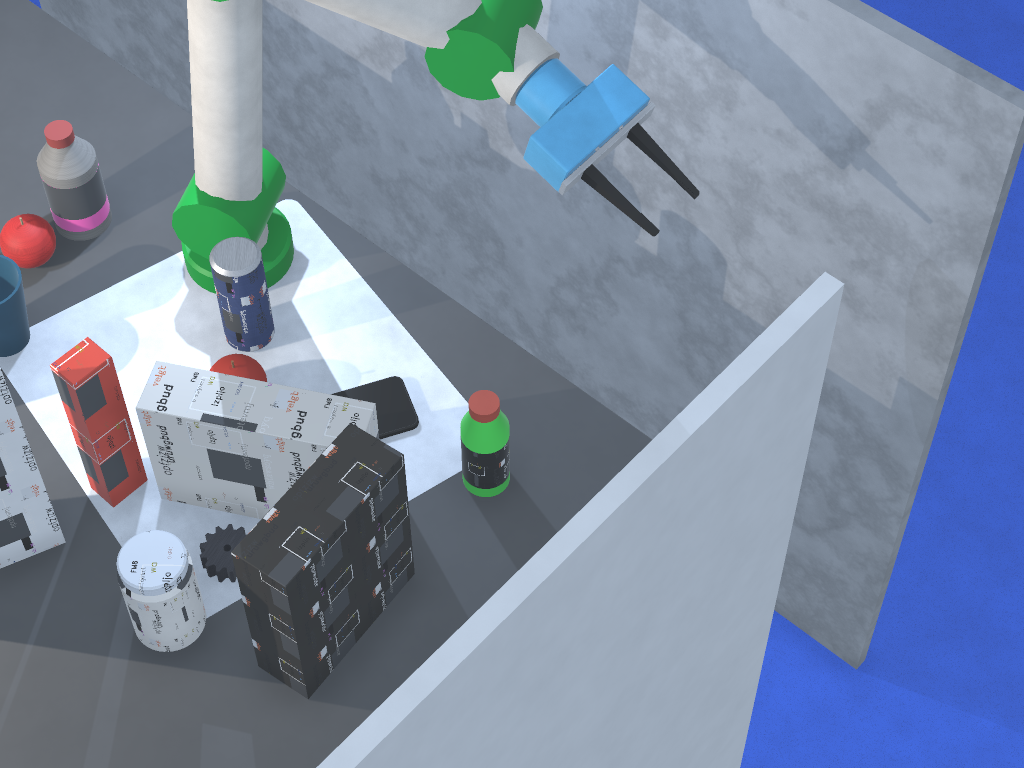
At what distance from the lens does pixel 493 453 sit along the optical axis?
1852 mm

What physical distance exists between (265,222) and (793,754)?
104.1 centimetres

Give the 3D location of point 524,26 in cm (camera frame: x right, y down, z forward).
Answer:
(1.2, -34.8, 184.6)

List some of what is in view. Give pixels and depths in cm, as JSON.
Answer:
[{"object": "jar", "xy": [161, 590], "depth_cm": 172.0}, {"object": "gear", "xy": [220, 552], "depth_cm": 185.2}]

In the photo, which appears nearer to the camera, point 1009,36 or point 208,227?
point 208,227

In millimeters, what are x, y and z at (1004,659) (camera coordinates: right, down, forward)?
(673, 377, 2592)

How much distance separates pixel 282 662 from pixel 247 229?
47.9 cm

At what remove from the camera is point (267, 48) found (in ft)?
8.638

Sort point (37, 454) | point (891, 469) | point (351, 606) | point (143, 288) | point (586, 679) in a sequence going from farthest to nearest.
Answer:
point (891, 469) > point (143, 288) > point (37, 454) > point (351, 606) > point (586, 679)

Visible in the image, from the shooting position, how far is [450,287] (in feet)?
8.869

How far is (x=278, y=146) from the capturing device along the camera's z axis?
9.186 feet

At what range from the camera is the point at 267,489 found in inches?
72.76

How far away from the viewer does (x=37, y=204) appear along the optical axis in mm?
2149

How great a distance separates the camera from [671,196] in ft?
7.162

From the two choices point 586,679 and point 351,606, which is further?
point 351,606

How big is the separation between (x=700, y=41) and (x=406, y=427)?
50.4 centimetres

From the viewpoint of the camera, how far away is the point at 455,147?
244.9 cm

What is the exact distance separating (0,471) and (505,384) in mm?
532
